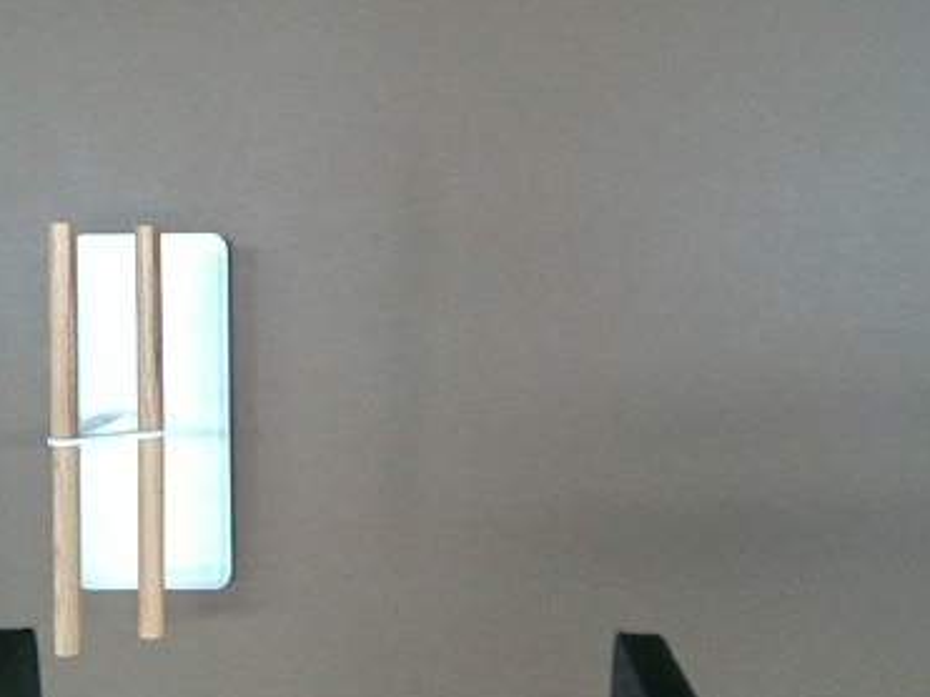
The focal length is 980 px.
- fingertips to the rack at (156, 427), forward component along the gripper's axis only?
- 396 millimeters
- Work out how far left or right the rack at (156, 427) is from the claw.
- left by 123 millimeters
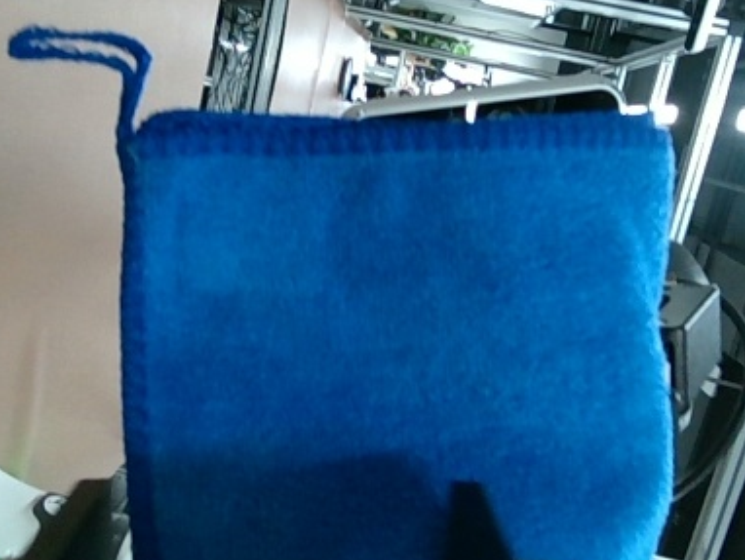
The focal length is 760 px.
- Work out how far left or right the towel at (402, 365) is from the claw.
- right by 25 millimeters
